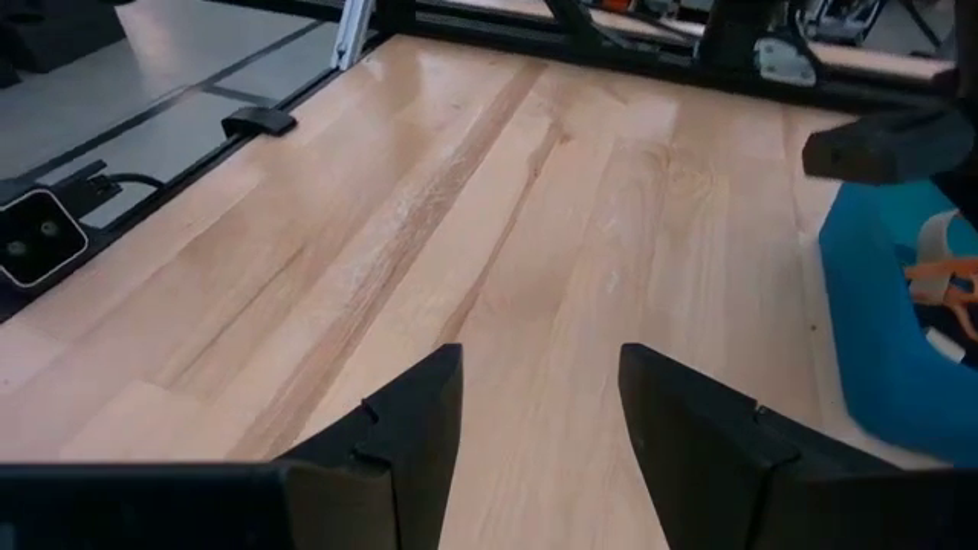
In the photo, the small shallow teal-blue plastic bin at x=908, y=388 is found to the right of the gripper.
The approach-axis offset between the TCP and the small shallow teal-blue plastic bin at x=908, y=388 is 0.083 m.
